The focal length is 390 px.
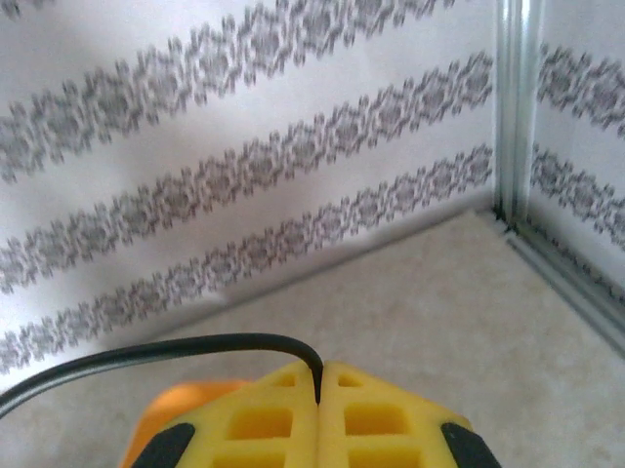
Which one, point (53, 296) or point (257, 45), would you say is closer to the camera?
point (257, 45)

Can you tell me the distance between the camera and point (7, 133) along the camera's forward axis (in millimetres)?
409

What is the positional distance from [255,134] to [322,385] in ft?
1.42

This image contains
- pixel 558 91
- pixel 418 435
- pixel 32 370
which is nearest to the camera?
pixel 418 435

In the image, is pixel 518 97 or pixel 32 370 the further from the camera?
pixel 32 370

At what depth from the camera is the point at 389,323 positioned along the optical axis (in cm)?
50.8

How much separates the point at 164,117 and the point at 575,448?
0.54 meters

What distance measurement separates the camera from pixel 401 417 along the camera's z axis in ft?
0.22

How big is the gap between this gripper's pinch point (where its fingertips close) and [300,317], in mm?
472

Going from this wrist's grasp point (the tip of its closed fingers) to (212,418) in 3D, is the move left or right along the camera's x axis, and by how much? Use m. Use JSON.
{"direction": "left", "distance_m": 0.018}

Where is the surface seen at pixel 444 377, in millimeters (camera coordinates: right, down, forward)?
(150, 159, 434)

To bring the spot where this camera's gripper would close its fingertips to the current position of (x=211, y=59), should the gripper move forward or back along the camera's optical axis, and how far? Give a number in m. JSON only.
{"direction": "forward", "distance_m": 0.319}

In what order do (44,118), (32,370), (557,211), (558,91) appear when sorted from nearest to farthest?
(44,118)
(558,91)
(557,211)
(32,370)

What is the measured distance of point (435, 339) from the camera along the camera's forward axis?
47.1 cm

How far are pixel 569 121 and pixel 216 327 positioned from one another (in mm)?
547

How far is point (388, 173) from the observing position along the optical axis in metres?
0.55

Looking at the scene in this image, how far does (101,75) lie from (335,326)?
0.41m

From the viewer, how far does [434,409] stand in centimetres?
6.8

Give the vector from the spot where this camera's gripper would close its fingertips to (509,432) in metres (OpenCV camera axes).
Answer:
(0.194, 0.157, 0.283)

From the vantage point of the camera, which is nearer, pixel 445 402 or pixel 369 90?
pixel 445 402

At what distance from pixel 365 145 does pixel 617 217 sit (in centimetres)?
30.3

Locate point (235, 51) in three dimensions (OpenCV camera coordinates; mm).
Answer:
(-83, -202, 412)

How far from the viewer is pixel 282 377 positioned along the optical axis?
0.08 metres

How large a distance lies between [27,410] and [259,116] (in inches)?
22.41

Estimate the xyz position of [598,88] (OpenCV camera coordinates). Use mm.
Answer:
(292, -153, 388)

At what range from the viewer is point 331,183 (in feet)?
1.77

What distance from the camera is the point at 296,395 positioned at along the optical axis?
0.07 meters
